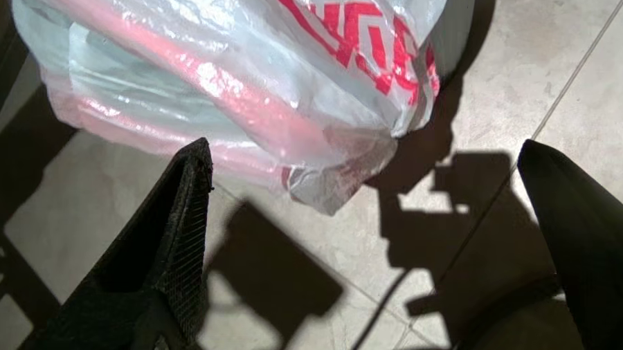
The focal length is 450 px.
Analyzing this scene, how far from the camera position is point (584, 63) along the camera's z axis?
0.38 metres

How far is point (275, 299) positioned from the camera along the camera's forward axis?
47.3 centimetres

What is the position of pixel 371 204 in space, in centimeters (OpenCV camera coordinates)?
(6.0, 2.9, 44.1)

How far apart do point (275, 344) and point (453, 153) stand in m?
0.27

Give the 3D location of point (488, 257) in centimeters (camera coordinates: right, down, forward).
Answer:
(16.0, 7.5, 39.6)

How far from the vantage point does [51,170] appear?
0.61m

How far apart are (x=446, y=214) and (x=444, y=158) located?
53mm

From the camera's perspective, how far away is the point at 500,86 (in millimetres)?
401

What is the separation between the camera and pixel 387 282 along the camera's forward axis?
429 mm

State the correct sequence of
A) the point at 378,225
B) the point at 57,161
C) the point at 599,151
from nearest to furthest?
the point at 599,151 → the point at 378,225 → the point at 57,161

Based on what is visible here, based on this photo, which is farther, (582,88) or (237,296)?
(237,296)

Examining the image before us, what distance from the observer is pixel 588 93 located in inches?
14.71

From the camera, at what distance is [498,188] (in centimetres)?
39.6

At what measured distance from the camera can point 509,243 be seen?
391 mm

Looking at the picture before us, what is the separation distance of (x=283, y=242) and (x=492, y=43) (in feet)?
0.93

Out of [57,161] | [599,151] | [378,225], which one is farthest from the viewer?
[57,161]

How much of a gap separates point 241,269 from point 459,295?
0.748ft

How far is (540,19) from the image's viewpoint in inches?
15.42

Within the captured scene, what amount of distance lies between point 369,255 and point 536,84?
22.1 cm

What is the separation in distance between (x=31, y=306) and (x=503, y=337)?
57.6 cm

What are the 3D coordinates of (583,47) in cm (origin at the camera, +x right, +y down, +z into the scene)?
(23.9, -11.2, 37.7)

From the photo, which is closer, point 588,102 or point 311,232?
point 588,102
